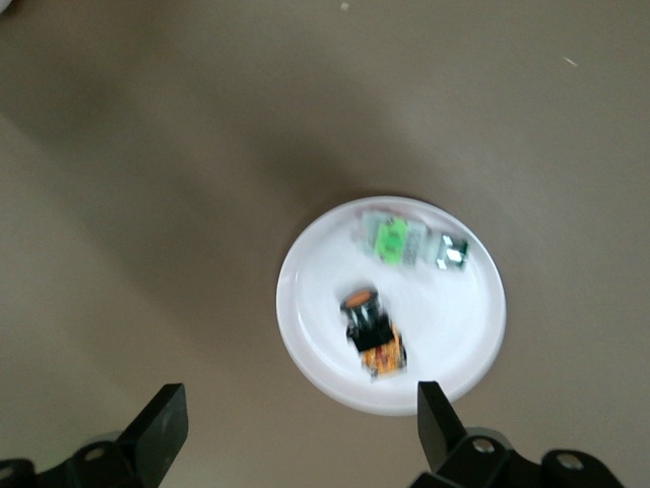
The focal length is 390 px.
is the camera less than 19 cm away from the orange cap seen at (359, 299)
no
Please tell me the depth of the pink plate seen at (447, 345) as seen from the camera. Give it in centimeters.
approximately 33.3 cm
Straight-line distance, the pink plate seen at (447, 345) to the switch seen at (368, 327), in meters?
approximately 0.072 m
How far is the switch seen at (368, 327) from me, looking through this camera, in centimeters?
approximately 32.0 cm
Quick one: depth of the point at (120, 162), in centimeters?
approximately 36.0 cm
